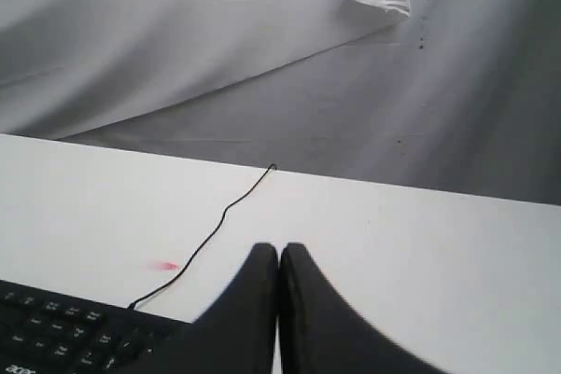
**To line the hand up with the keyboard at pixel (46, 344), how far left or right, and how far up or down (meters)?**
I'd say 0.169 m left and 0.168 m down.

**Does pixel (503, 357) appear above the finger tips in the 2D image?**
No.

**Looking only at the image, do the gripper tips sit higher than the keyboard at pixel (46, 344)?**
Yes.

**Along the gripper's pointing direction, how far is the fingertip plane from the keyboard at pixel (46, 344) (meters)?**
Around 0.180 m forward.

